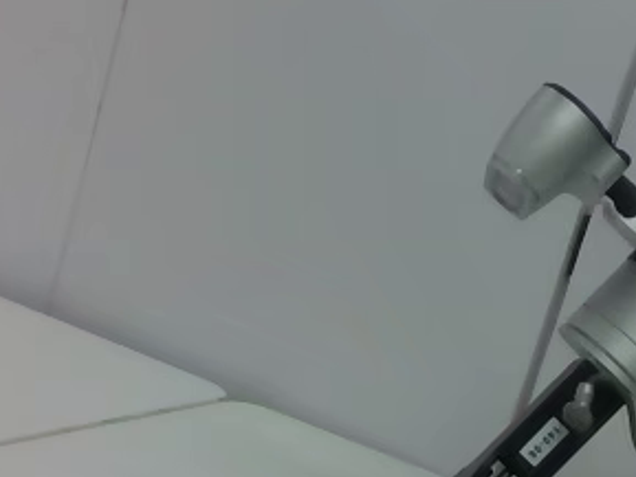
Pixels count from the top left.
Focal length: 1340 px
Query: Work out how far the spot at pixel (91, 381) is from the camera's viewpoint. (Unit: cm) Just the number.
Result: 88.2
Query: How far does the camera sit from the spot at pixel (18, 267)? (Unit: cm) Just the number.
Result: 105.0
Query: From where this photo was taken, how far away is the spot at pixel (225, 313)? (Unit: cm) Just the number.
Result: 97.8
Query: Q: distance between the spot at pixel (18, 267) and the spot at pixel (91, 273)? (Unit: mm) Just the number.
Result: 66
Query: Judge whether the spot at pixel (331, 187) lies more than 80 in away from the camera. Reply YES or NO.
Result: NO.
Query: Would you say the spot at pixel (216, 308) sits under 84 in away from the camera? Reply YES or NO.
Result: YES.
